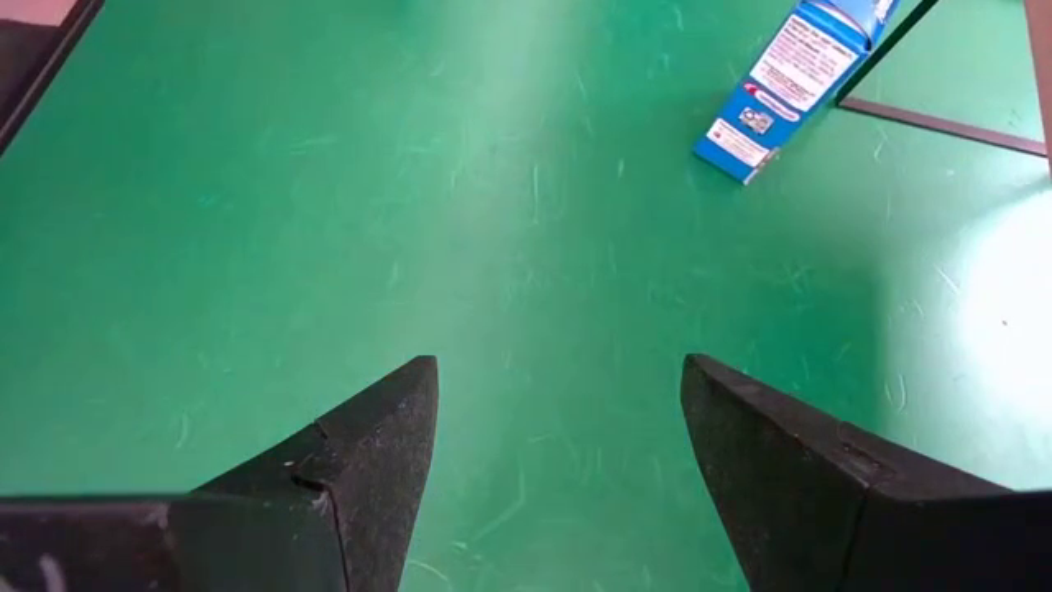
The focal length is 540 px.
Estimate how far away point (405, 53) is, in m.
0.366
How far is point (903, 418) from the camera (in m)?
0.310
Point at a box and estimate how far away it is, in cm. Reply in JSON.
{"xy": [830, 32], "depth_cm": 24.5}
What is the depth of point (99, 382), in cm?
27.6
